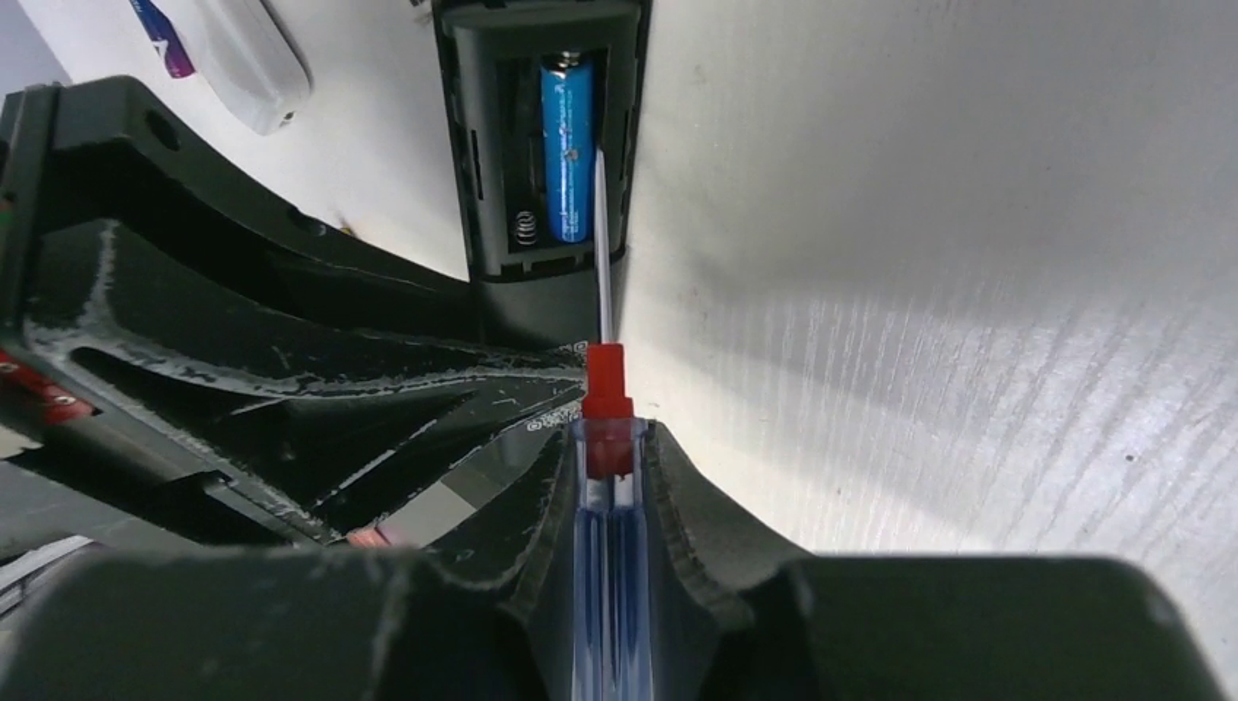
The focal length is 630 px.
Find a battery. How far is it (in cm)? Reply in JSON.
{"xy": [565, 72], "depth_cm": 11.8}
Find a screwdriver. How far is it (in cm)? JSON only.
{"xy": [612, 660], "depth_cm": 11.7}
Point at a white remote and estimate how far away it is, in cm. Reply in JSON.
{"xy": [238, 50], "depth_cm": 21.0}
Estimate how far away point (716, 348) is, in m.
0.164
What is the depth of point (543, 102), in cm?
12.5
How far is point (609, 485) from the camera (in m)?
0.124
